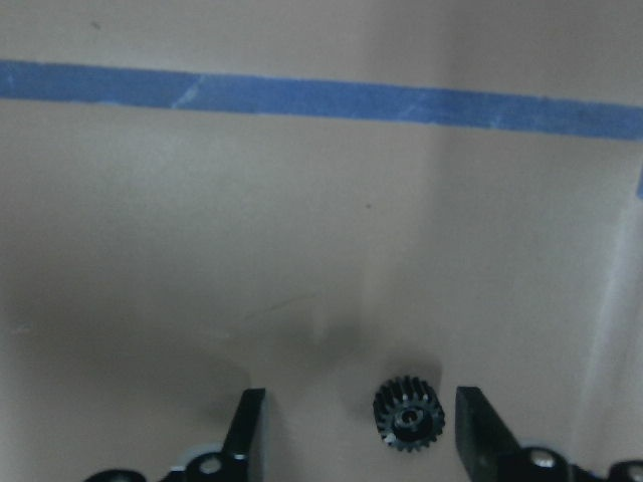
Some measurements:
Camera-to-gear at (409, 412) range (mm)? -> 150 mm.
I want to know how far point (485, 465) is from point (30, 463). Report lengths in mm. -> 148 mm.
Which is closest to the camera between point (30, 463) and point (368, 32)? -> Point (368, 32).
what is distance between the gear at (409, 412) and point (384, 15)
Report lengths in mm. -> 120 mm.
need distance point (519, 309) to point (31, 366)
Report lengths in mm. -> 158 mm.
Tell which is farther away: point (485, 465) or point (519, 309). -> Point (519, 309).
